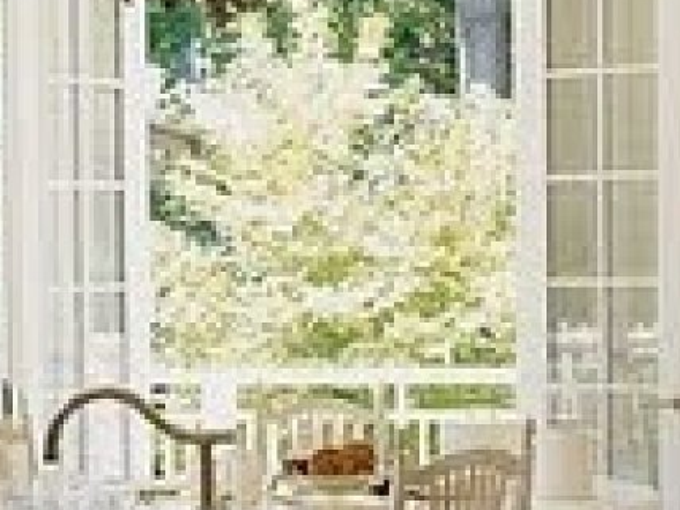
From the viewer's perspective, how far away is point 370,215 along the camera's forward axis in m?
12.3

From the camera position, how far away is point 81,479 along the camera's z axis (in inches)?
137

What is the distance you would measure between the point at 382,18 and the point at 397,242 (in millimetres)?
1338

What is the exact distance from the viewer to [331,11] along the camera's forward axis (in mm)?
12758

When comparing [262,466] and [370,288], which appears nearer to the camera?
[262,466]

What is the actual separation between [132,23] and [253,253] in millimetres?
4903

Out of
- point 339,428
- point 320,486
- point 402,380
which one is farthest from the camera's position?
point 402,380

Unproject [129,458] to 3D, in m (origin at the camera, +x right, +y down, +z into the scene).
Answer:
(-0.67, 0.65, 7.25)

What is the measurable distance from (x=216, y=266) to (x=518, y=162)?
545 cm

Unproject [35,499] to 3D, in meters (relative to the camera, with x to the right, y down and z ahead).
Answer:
(-0.42, 0.34, 3.13)

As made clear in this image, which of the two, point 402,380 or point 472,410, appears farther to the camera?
point 472,410

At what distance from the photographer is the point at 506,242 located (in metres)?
12.2

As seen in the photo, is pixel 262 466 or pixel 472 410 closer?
pixel 262 466

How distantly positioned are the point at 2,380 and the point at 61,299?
0.32m

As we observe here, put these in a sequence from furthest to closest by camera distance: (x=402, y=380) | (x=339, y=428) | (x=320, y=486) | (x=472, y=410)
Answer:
(x=472, y=410)
(x=402, y=380)
(x=339, y=428)
(x=320, y=486)

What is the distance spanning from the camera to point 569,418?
699cm

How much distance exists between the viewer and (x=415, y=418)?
931cm

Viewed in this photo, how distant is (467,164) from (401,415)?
3.83 metres

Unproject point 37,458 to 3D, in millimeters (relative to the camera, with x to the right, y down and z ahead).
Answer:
(-864, 580, 6489)

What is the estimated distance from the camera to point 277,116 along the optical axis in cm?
1217

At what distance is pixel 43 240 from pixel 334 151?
5160mm

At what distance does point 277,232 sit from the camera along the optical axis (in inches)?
481

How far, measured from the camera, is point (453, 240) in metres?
12.3
